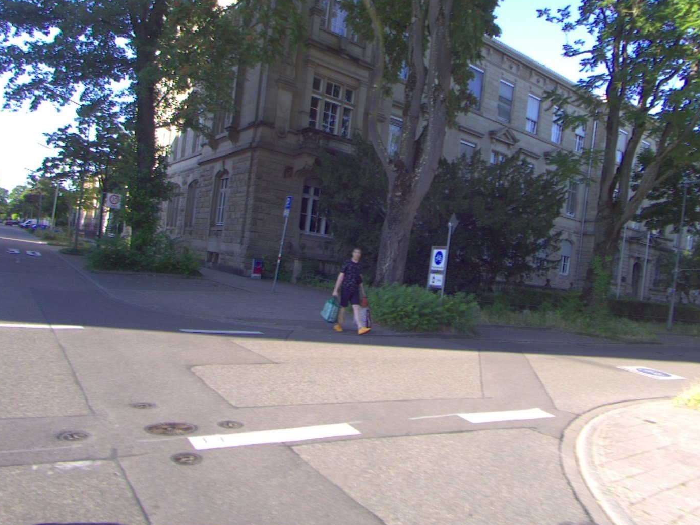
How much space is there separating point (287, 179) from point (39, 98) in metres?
10.3

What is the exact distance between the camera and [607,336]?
691 inches

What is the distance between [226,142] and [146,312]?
1797 centimetres

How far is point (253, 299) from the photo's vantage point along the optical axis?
15039 millimetres

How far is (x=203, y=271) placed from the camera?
25665 mm

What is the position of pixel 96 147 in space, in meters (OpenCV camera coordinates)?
(-14.11, -6.20, 28.99)

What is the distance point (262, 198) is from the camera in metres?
24.0

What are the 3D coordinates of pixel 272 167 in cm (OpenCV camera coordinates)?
(-364, -434, 2414)

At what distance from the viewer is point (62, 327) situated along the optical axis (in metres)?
7.78

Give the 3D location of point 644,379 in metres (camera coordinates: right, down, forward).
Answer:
(5.98, 2.29, 9.83)

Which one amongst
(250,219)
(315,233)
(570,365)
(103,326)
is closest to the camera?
(103,326)

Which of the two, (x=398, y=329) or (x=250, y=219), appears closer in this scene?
(x=398, y=329)

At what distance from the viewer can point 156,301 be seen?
12.8m

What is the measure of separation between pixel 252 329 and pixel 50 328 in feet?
11.7

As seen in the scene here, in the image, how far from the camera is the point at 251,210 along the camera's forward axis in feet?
78.5

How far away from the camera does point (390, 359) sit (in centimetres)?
830

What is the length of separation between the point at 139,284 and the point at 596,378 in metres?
13.5

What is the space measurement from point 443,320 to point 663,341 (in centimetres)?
1279

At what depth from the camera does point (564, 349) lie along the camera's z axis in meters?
13.4

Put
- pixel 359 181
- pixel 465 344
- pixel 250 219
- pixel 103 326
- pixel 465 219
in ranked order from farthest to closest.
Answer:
pixel 250 219 → pixel 359 181 → pixel 465 219 → pixel 465 344 → pixel 103 326

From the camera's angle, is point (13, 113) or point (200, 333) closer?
point (200, 333)

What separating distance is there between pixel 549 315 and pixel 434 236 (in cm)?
537

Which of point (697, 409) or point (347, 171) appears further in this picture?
point (347, 171)
